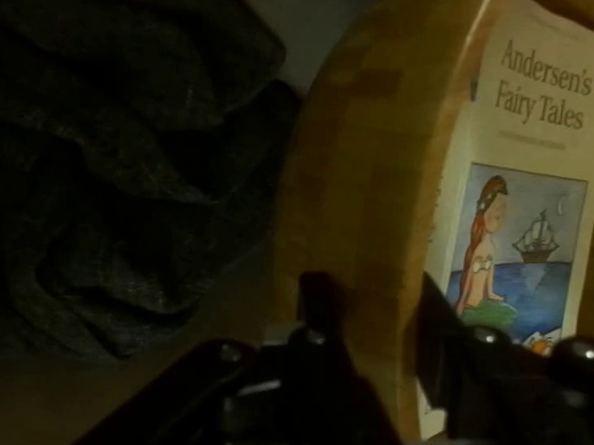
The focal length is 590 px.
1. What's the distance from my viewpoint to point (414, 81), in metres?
0.163
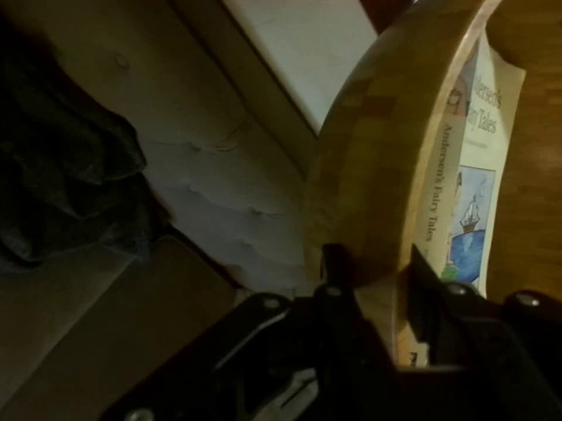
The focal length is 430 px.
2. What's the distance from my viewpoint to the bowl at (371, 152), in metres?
0.163
